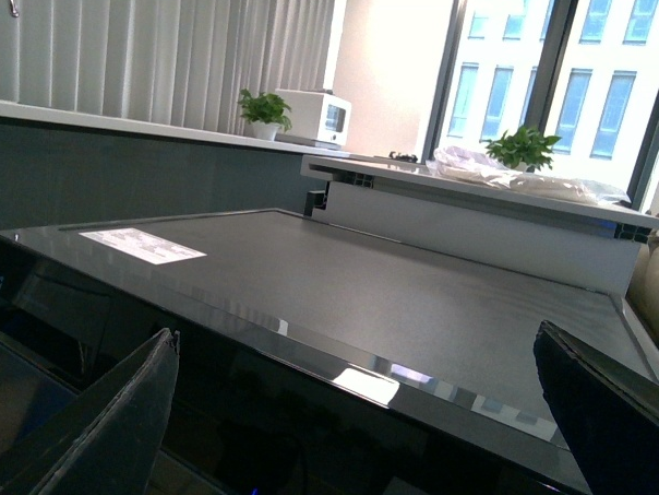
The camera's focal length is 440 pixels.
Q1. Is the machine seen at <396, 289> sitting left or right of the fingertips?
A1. Pretty sure it's right.

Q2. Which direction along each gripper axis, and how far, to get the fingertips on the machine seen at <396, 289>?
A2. Go 8.9 cm right, 22.9 cm down and 32.5 cm forward.

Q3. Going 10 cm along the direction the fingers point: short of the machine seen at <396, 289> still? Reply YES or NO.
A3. YES

